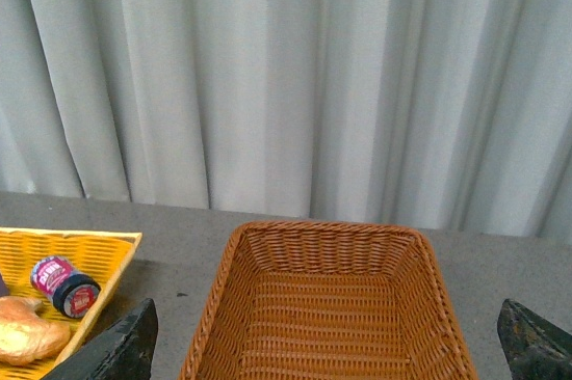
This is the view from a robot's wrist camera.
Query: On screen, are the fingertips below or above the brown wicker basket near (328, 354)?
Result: In the photo, the fingertips are above the brown wicker basket near (328, 354).
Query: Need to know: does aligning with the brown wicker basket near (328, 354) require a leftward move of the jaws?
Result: no
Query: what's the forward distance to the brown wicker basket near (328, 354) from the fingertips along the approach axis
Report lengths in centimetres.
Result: 22.0 centimetres ahead.
